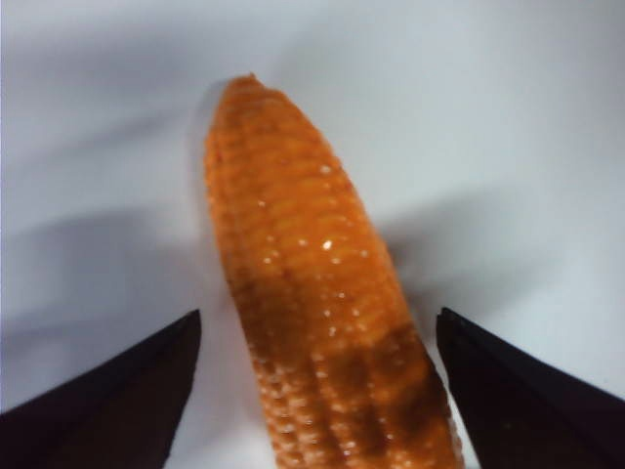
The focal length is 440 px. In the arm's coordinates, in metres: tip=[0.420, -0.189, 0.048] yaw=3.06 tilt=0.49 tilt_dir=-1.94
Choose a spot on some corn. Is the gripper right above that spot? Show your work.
Corn: at (312, 294)
Spot straight below the gripper: (319, 324)
Offset right in the image ≈ -0.006 m
Offset up in the image ≈ 0.010 m
Image right, in the arm's axes = (cos(yaw), sin(yaw)) = (cos(3.06), sin(3.06)) = (-0.997, 0.082)
Image up, in the arm's axes = (-sin(yaw), cos(yaw)) = (-0.082, -0.997)
Move = offset right × image right + offset up × image up = -0.006 × (-0.997, 0.082) + 0.010 × (-0.082, -0.997) = (0.005, -0.010) m
Target = tip + move = (0.420, -0.189) + (0.005, -0.010) = (0.425, -0.199) m
Length of the move = √(0.005² + (-0.010)²) = 0.011 m
Lined up (within 0.02 m)? 0.011 < 0.02, so yes
